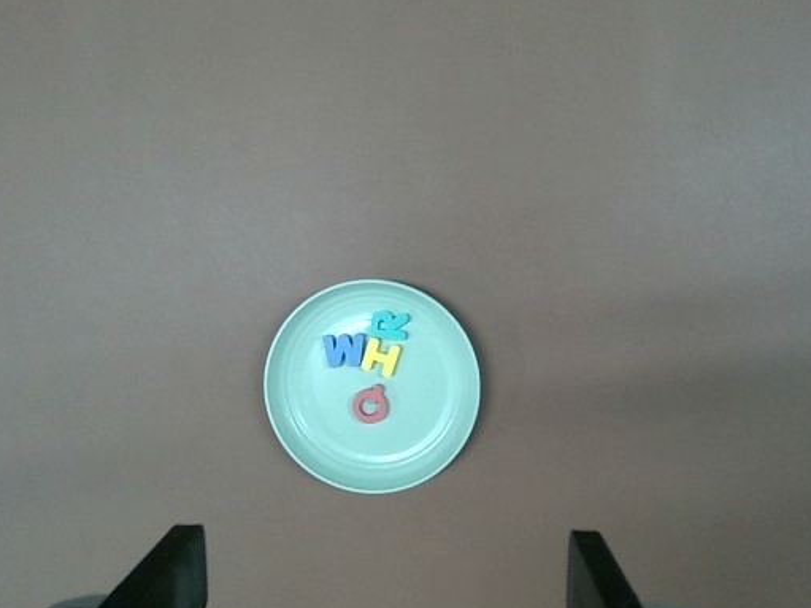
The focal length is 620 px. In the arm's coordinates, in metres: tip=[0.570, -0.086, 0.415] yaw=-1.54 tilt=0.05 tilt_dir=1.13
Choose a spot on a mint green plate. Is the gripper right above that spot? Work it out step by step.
Mint green plate: at (395, 453)
Spot straight below the gripper: (436, 364)
Error right in the picture ≈ -0.041 m
Error up in the picture ≈ -0.086 m
Picture right, in the arm's axes = (cos(yaw), sin(yaw)) = (cos(-1.54), sin(-1.54)) = (0.031, -1.000)
Picture up, in the arm's axes = (-sin(yaw), cos(yaw)) = (1.000, 0.031)
Move = error right × picture right + error up × picture up = -0.041 × (0.031, -1.000) + (-0.086) × (1.000, 0.031) = (-0.087, 0.038) m
New position = tip + move = (0.570, -0.086) + (-0.087, 0.038) = (0.483, -0.048) m
Distance to move = √((-0.087)² + 0.038²) = 0.095 m
Lined up (within 0.02 m)? 0.095 ≥ 0.02, so no
